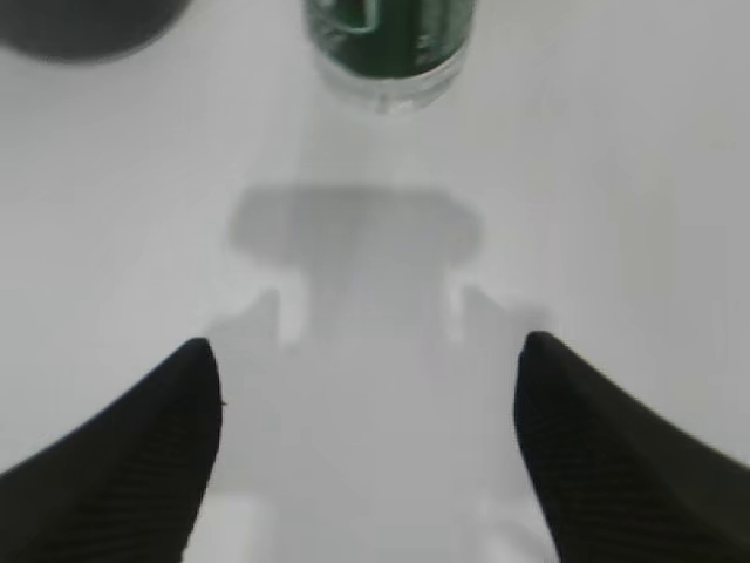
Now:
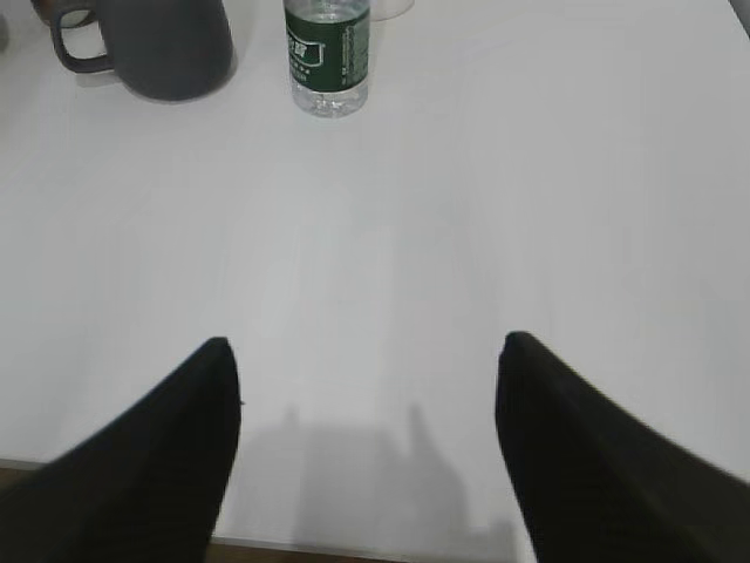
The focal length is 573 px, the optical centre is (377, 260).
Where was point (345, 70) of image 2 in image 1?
[426, 40]
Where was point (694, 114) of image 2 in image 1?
out of view
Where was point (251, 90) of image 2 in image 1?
[234, 33]
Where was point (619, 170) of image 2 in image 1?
out of view
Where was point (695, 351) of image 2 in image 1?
out of view
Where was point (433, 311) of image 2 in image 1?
out of view
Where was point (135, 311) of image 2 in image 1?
out of view
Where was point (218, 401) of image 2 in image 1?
on the gripper
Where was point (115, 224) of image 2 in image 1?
out of view
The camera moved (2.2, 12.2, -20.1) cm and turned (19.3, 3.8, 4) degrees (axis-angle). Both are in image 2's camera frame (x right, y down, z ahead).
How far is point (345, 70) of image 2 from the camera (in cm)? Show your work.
Same point in image 1: (426, 40)
Lens distortion: small
With the camera's turn undone = (426, 40) rotated by (-19.3, -3.8, -4) degrees = (378, 242)
Disparity in y = 242 - 70 = 172 px
Pixels from centre = 242 - 260 = -18 px
Depth = (focal length · move down - pixels from centre · move ahead) / disparity = (573 · 12.2 - (-18) · (-20.1)) / 172 = (6990.6 - 361.8) / 172 = 6628.8 / 172 = 38.5 cm
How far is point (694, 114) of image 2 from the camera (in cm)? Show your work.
Same point in image 1: out of view, so can't triangulate
Depth by eye ≈ 42.9 cm
